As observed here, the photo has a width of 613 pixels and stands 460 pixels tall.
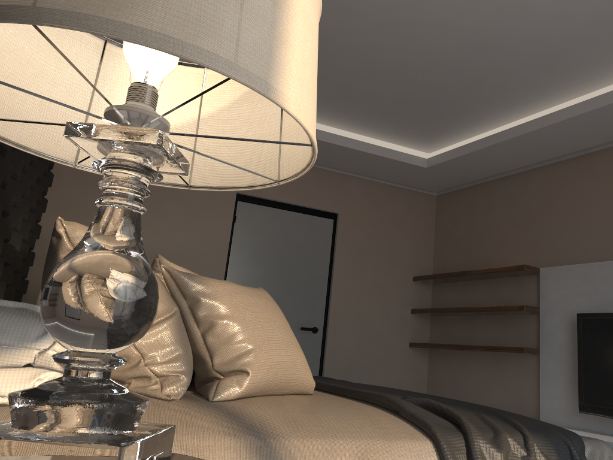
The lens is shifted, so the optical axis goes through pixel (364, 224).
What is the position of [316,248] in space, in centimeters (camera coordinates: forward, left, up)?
(499, 46, -22)

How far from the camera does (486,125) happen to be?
433 cm

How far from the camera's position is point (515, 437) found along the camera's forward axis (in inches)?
59.9

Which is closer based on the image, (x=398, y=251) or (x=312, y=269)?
(x=312, y=269)

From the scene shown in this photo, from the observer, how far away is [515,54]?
10.9 ft

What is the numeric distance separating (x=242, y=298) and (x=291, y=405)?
0.36m

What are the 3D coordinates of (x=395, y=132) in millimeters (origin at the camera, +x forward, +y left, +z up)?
(4593, -276, 808)

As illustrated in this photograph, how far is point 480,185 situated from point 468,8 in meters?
2.44

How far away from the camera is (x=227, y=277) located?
15.0ft

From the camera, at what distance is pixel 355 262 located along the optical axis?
5084mm

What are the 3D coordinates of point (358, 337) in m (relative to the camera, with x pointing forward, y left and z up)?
(4.95, 0.06, -1.06)

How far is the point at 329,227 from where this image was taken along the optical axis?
5.09m

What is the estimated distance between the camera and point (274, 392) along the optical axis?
1.64 metres

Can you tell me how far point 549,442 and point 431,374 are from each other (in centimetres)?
370

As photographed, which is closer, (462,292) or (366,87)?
(366,87)

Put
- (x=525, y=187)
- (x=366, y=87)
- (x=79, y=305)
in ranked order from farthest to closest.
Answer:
(x=525, y=187), (x=366, y=87), (x=79, y=305)

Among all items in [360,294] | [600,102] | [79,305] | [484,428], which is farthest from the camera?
[360,294]

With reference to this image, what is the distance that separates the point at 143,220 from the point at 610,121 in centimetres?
365

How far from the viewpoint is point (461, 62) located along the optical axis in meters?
3.46

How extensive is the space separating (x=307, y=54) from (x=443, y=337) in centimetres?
475

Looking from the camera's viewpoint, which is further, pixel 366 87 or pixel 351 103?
pixel 351 103

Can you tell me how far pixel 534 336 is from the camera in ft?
14.1

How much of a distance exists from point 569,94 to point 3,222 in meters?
3.56
